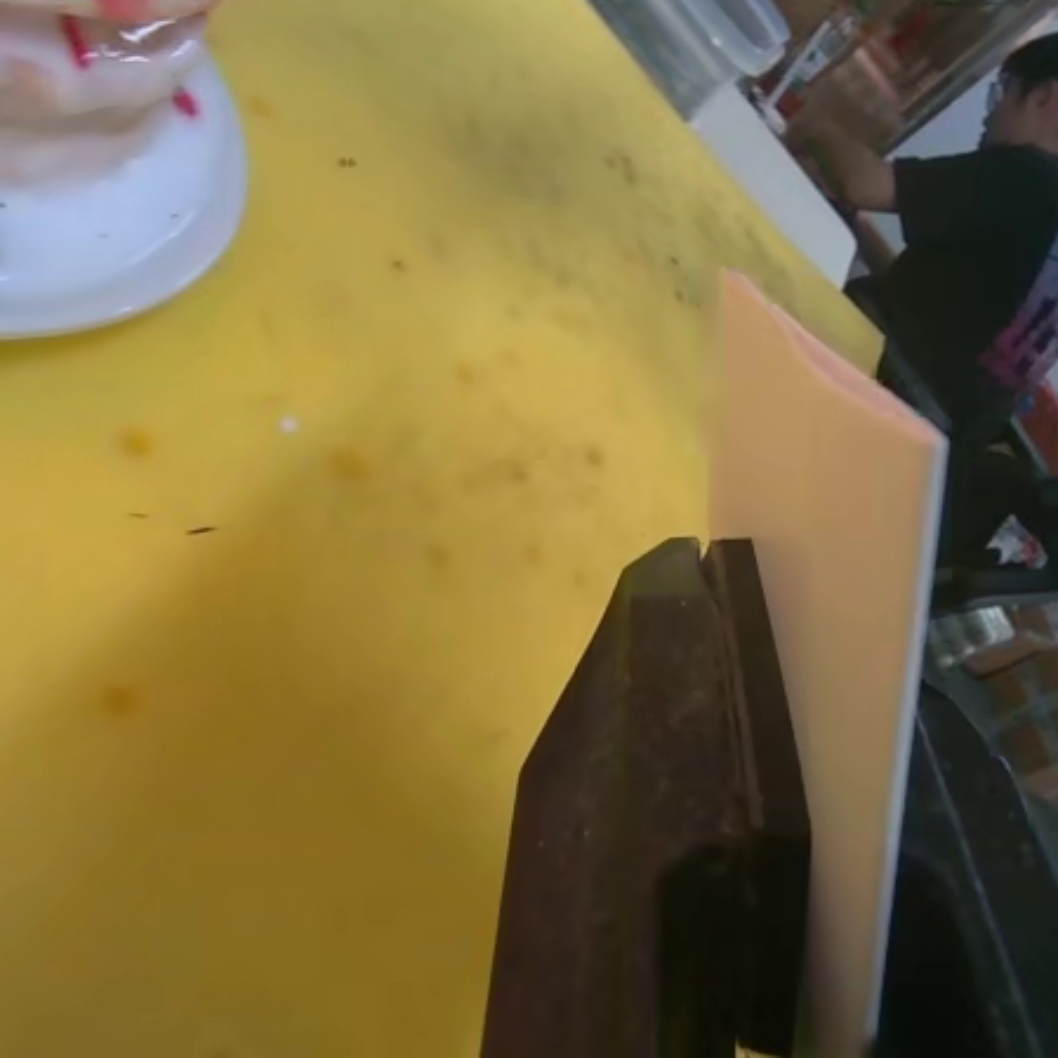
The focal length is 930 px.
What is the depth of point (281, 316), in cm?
17.3
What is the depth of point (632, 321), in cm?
28.0
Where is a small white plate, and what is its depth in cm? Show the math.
Pixel: (88, 255)
Edges: (48, 186), (120, 321)
Size in the image = sqrt((120 - 48)^2 + (321 - 186)^2) = 153 px
Real size: about 2.1 cm
Depth = focal length * real size / size in the image = 930 * 2.1 / 153 = 12.8 cm
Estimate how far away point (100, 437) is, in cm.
13.3
